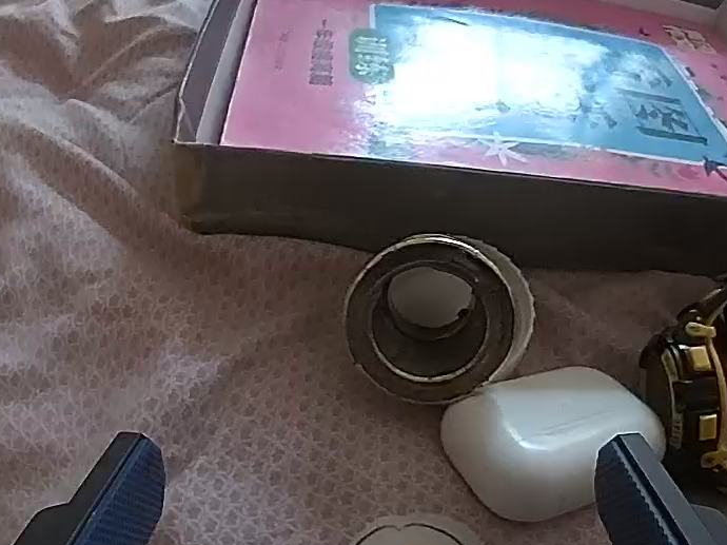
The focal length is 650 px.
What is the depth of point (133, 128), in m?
0.233
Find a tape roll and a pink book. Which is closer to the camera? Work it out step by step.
Tape roll: at (439, 312), depth: about 18.6 cm
Pink book: at (357, 60), depth: about 27.5 cm
Depths: 18.6 < 27.5
Answer: tape roll
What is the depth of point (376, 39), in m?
0.290
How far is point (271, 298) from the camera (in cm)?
18.5
